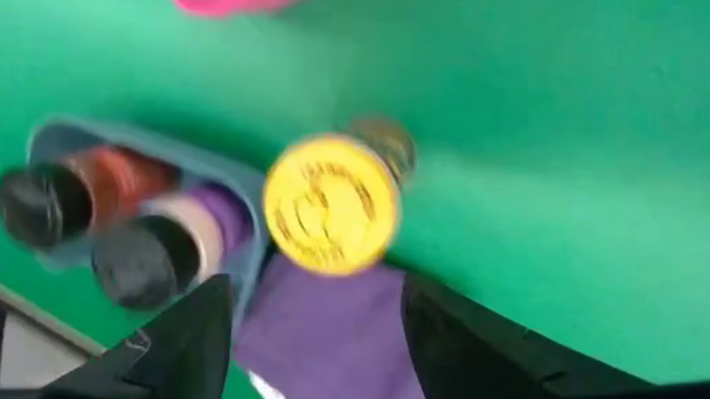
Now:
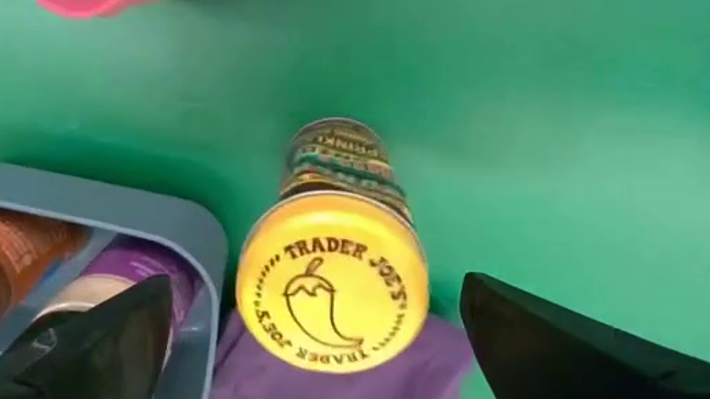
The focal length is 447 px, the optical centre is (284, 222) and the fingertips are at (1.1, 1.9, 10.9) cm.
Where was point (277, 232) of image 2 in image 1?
[296, 157]
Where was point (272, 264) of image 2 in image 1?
[290, 179]
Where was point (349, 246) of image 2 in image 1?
[344, 173]
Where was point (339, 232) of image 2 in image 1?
[339, 162]
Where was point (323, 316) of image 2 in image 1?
[318, 221]
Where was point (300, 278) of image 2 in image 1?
[306, 191]
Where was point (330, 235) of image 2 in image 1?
[333, 162]
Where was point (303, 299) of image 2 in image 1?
[306, 207]
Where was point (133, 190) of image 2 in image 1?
[217, 154]
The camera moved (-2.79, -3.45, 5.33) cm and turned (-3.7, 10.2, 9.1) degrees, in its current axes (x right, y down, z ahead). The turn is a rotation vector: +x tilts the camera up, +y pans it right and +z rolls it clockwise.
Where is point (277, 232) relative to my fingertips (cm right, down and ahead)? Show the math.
Same point in image 1: (296, 157)
Lens distortion: small
Corrected for the turn = (296, 157) rotated by (3.7, -10.2, -9.1) degrees = (203, 131)
Parallax in y = 131 - 232 = -101 px
Pixels from centre = 131 - 222 = -91 px
Depth = (focal length * move down - pixels from centre * move ahead) / parallax = (447 * (-3.45) - (-91) * 5.33) / (-101) = (-1542.15 - (-485.03)) / (-101) = -1057.12 / (-101) = 10.5 cm
Right of the camera = (x - centre x) * depth / focal length = (277 - 284) * 10.5 / 447 = -0.2 cm
Down from the camera = (y - centre y) * depth / focal length = (232 - 222) * 10.5 / 447 = 0.2 cm
From the fingertips = (right, down, depth) - fingertips = (-0.2, 0.2, 10.5) - (1.1, 1.9, 10.9) = (-1.3, -1.7, -0.4) cm
Is that point where the fingertips would close? maybe
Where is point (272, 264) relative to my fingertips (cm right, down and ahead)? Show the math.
Same point in image 1: (290, 179)
Lens distortion: small
Corrected for the turn = (290, 179) rotated by (3.7, -10.2, -9.1) degrees = (200, 155)
Parallax in y = 155 - 264 = -109 px
Pixels from centre = 155 - 222 = -67 px
Depth = (focal length * move down - pixels from centre * move ahead) / parallax = (447 * (-3.45) - (-67) * 5.33) / (-109) = (-1542.15 - (-357.11)) / (-109) = -1185.04 / (-109) = 10.9 cm
Right of the camera = (x - centre x) * depth / focal length = (272 - 284) * 10.9 / 447 = -0.3 cm
Down from the camera = (y - centre y) * depth / focal length = (264 - 222) * 10.9 / 447 = 1.0 cm
From the fingertips = (right, down, depth) - fingertips = (-0.3, 1.0, 10.9) - (1.1, 1.9, 10.9) = (-1.4, -0.9, 0.0) cm
Is that point where the fingertips would close? yes
